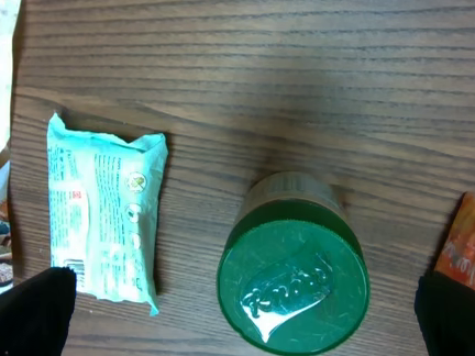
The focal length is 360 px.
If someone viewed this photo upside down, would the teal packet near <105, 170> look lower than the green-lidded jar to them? Yes
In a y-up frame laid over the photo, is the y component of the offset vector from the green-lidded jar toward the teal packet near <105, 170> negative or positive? Positive
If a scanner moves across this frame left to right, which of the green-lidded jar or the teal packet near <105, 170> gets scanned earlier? The teal packet
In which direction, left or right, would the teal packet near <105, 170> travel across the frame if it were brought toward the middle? Right
